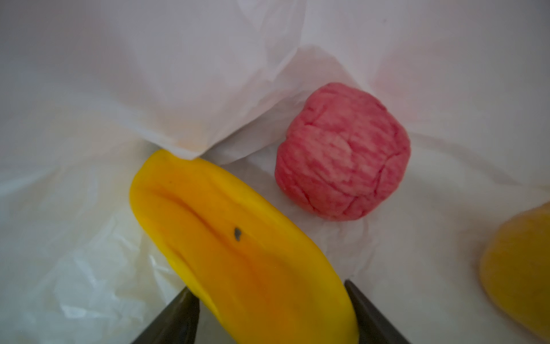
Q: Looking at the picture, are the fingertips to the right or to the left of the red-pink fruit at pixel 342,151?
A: left
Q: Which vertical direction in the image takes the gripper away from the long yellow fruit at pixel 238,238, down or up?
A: down
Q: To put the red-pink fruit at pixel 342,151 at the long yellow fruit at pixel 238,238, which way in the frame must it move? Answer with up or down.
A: down
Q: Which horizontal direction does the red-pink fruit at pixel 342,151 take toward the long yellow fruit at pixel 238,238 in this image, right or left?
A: left
